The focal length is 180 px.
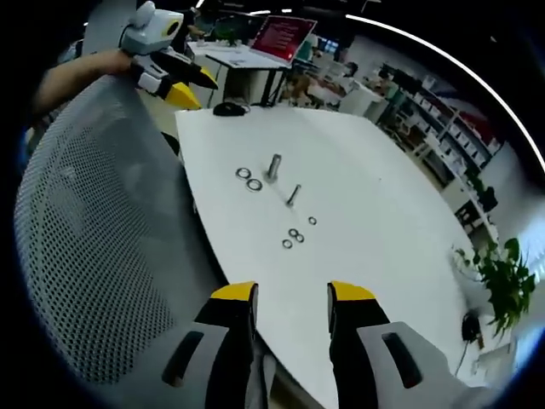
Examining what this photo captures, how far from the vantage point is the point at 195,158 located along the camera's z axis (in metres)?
0.382

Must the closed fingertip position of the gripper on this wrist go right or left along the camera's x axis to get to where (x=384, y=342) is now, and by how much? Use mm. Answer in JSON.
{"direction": "right", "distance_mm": 26}

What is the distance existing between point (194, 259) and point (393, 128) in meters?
5.066

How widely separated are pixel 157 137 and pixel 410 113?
19.119ft

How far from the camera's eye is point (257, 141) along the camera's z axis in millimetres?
491

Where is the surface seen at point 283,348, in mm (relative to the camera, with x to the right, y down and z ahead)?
(-3, 221, 209)

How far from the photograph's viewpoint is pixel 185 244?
0.264m

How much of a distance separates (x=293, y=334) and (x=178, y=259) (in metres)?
0.218

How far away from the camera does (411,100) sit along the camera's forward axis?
366.2 cm

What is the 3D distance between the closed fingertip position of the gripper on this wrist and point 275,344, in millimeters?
180

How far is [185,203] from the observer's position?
0.313 metres

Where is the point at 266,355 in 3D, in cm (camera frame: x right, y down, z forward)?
(-2.9, 22.6, 19.6)

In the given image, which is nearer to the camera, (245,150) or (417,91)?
(245,150)

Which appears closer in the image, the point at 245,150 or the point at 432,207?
the point at 245,150

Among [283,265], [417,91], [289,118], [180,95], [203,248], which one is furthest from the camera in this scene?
[417,91]

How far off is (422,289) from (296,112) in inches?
31.70

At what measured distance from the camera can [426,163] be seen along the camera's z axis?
3.748 meters

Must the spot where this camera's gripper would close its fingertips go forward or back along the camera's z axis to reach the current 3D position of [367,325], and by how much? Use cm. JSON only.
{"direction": "back", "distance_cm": 6.9}

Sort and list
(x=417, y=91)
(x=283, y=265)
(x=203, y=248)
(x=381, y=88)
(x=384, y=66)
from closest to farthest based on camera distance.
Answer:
(x=203, y=248)
(x=283, y=265)
(x=417, y=91)
(x=381, y=88)
(x=384, y=66)

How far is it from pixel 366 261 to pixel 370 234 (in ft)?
0.260

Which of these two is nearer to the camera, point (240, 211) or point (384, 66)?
point (240, 211)

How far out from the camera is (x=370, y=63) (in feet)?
12.470

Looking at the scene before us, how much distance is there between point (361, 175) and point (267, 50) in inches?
28.16

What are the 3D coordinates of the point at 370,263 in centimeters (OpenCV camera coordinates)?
(19.1, 13.4, 35.7)

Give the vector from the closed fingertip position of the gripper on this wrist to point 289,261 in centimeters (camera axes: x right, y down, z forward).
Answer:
(-0.4, 4.6, 18.0)

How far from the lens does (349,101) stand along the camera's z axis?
3.118 m

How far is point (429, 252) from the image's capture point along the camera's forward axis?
0.454 metres
